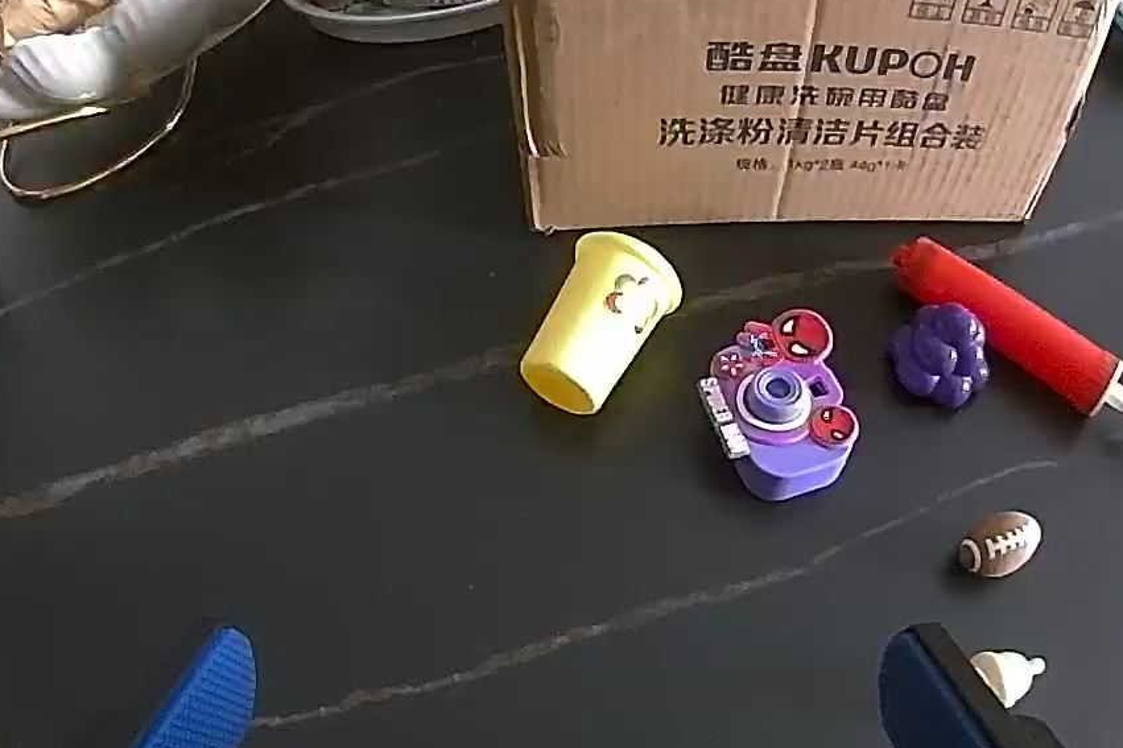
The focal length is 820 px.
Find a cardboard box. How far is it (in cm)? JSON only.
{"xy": [762, 5], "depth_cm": 24.4}
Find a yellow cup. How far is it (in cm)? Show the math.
Position in the image: (623, 286)
Edge pixels: (560, 407), (642, 243)
Size in the image = √((642 - 560)² + (407 - 243)²) = 183 px
True size ≈ 6.4 cm
Depth = focal length × true size / size in the image = 820 × 6.4 / 183 = 28.7 cm
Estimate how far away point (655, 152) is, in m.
0.301
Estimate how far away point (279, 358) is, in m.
0.314
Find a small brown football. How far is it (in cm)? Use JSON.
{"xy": [996, 548], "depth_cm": 23.1}
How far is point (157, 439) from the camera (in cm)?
29.4
